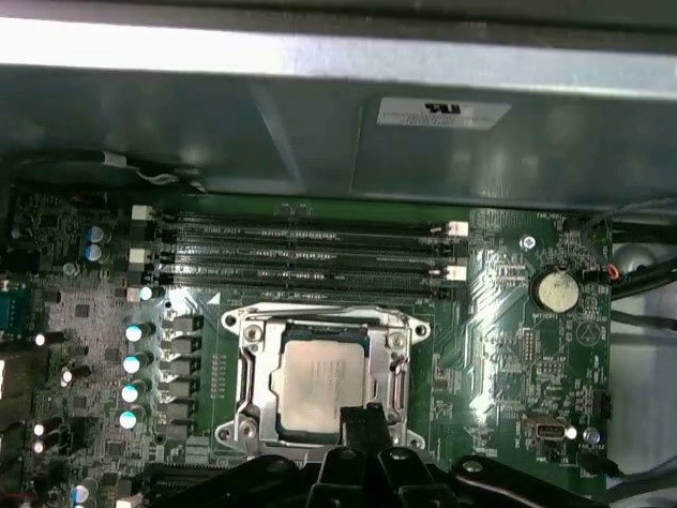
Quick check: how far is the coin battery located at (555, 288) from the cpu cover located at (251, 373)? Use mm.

153mm.

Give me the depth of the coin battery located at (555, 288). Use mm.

206mm.

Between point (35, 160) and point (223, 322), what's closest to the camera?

Point (35, 160).

